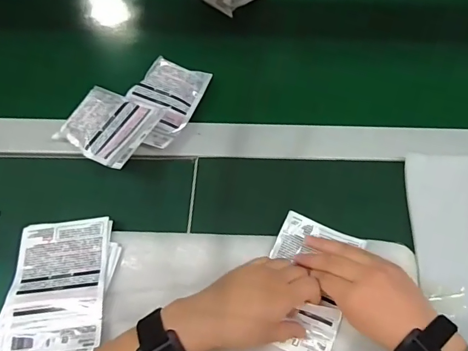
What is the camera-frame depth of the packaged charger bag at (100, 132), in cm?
51.4
